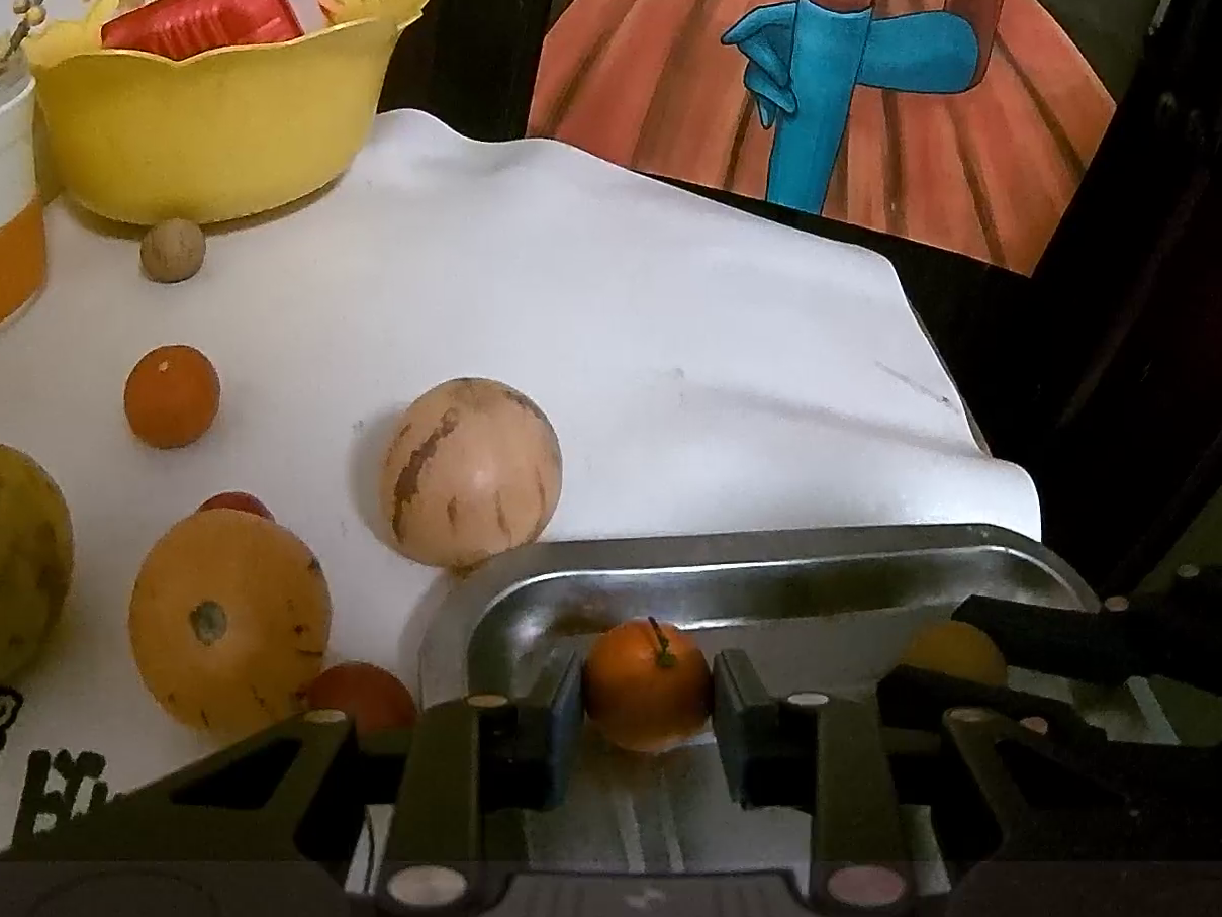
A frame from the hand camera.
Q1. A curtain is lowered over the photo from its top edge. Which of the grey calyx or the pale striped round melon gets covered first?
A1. the pale striped round melon

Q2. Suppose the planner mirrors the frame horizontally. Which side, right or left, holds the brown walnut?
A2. right

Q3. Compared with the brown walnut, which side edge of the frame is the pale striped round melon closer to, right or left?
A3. right

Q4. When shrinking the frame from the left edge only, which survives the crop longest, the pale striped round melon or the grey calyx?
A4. the pale striped round melon

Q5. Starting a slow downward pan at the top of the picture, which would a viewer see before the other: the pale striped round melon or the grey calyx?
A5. the pale striped round melon

